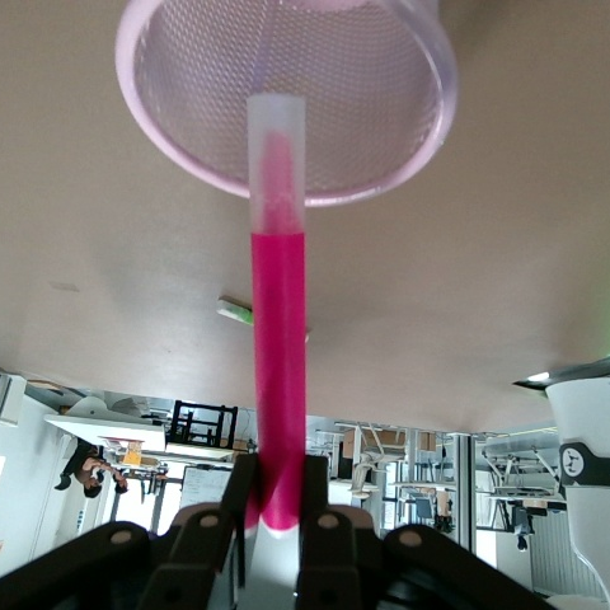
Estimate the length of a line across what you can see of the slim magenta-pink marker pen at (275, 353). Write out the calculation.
Actual span ≈ 12.5 cm
Edges: (275, 531), (276, 94)
Span in pixels = √((276 − 275)² + (531 − 94)²) = 437 px
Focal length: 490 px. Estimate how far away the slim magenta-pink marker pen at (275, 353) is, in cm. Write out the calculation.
Distance = focal length × actual span ÷ span in pixels = 490 × 12.5 ÷ 437 = 14.0 cm
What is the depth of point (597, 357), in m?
0.595
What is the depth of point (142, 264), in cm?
46.4
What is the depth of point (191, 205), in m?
0.356
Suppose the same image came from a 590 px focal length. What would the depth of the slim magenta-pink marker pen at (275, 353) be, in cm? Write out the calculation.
Distance = focal length × actual span ÷ span in pixels = 590 × 12.5 ÷ 437 = 16.9 cm
